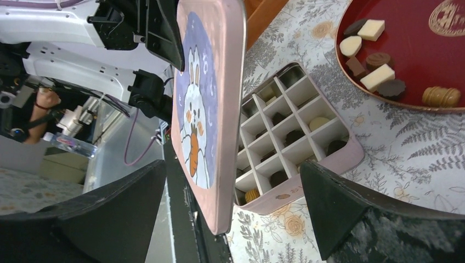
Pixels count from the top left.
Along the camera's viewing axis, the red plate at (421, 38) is 31.3 cm out.
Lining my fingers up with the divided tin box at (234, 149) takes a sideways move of 0.1 cm right.
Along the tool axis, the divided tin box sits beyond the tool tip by 1.0 cm.
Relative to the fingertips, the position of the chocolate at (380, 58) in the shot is higher.
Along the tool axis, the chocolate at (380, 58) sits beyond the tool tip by 20.5 cm.
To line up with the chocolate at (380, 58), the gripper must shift right.
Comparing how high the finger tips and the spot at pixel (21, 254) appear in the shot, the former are higher.
